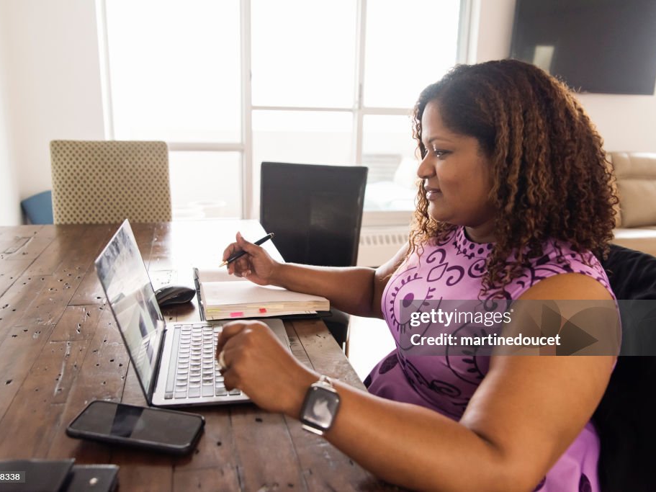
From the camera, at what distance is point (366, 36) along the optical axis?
12.6ft

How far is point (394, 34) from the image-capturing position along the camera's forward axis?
12.9 feet

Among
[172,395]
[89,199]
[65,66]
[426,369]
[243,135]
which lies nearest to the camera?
[172,395]

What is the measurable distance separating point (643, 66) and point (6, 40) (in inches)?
179

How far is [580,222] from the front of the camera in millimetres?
857

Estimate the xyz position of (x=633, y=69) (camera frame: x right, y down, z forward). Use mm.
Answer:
(2411, -1393, 4174)

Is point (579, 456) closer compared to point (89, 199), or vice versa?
point (579, 456)

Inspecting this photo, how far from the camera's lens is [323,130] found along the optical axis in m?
4.02

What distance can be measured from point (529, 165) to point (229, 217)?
3.30 metres

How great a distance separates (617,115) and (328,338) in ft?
13.8

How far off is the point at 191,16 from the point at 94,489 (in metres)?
3.50

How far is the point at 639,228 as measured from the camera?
3830mm

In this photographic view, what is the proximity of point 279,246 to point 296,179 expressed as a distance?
0.27 m

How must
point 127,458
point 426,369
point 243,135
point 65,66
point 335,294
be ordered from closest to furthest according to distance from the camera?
point 127,458 → point 426,369 → point 335,294 → point 65,66 → point 243,135

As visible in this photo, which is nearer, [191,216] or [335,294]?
[335,294]

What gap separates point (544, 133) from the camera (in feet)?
2.82

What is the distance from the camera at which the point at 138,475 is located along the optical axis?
0.65 m

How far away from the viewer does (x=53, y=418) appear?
76cm

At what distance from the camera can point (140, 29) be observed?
3478 millimetres

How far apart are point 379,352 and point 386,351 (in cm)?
4

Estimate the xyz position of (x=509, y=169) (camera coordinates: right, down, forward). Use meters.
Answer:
(0.29, -0.12, 0.86)

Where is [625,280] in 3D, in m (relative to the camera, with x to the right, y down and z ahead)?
(0.53, 0.06, 0.94)

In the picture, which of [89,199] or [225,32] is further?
[225,32]
